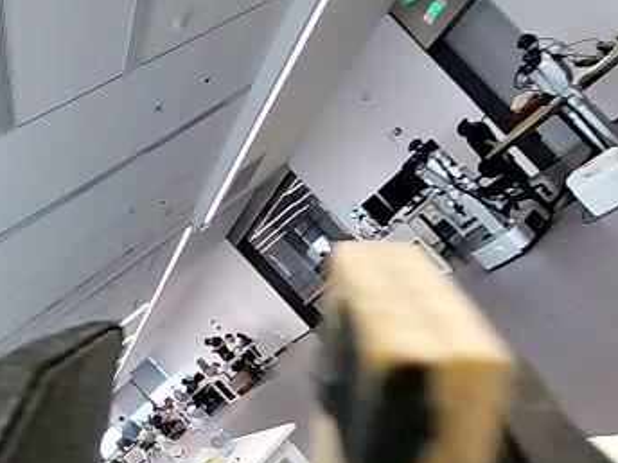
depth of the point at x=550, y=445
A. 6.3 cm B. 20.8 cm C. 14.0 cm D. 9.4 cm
A
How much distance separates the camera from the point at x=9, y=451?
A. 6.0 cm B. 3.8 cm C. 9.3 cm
A
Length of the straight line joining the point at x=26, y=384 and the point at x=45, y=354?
0.7 cm.
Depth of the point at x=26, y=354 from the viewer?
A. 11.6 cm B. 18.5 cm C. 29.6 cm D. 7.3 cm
D
